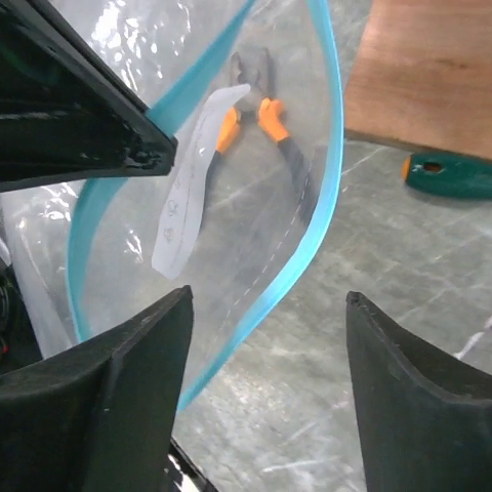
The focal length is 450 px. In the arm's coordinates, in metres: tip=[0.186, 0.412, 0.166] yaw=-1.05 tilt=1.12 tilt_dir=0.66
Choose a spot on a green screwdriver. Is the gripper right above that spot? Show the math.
Green screwdriver: pixel (477, 185)
Going straight down, the gripper lands at: (338, 323)
Offset right in the image ≈ 0.089 m
Offset up in the image ≈ 0.079 m
Image right, in the arm's axes = (cos(yaw), sin(yaw)) = (cos(-1.05), sin(-1.05)) = (0.498, -0.867)
Image up, in the arm's axes = (-sin(yaw), cos(yaw)) = (0.867, 0.498)
Move = offset right × image right + offset up × image up = 0.089 × (0.498, -0.867) + 0.079 × (0.867, 0.498) = (0.113, -0.038) m
Goal = tip + move = (0.186, 0.412) + (0.113, -0.038) = (0.299, 0.374) m
Length of the move = √(0.113² + (-0.038)²) = 0.119 m
Lined up (within 0.02 m)? 0.119 ≥ 0.02, so no
